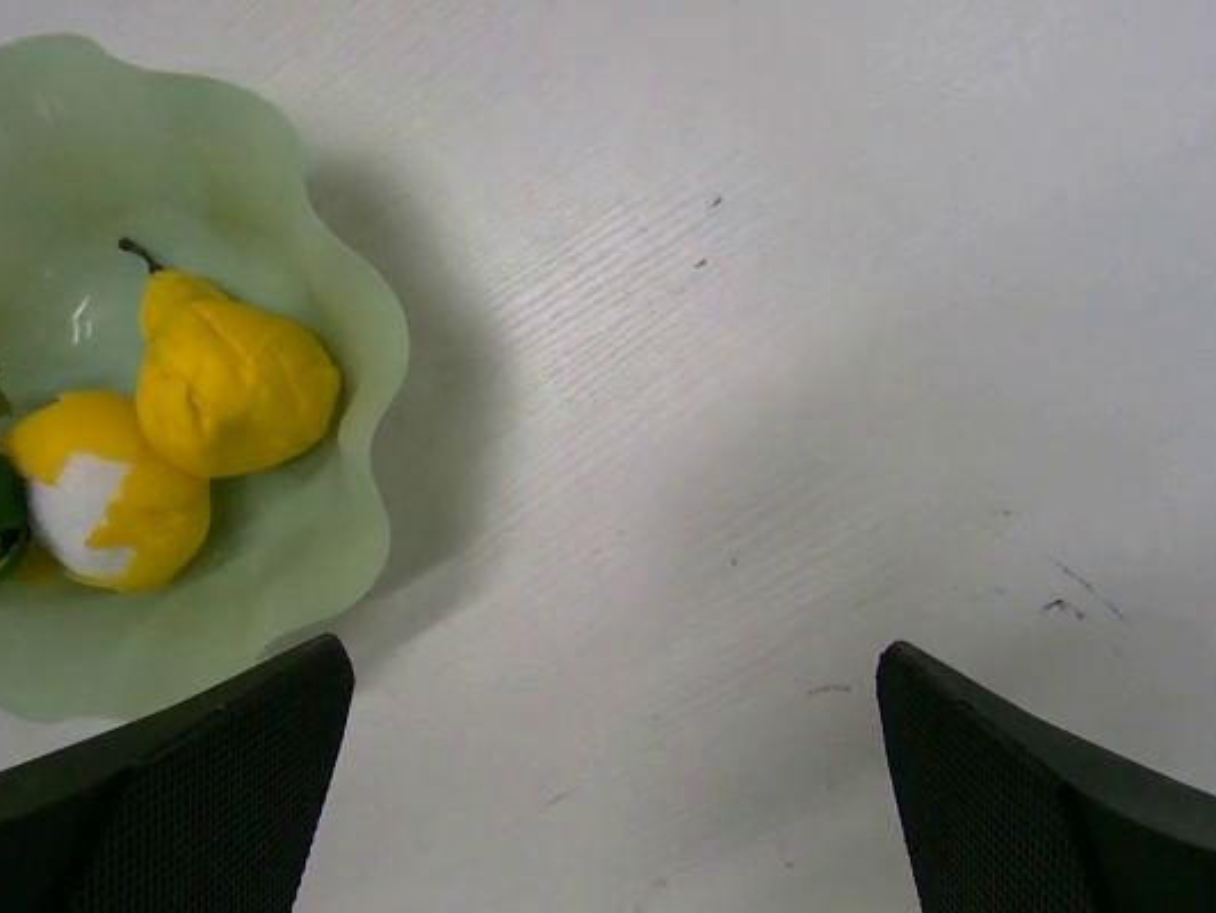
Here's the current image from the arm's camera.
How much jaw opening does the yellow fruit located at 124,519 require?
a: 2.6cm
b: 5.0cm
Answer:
b
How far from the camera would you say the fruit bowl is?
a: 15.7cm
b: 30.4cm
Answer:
b
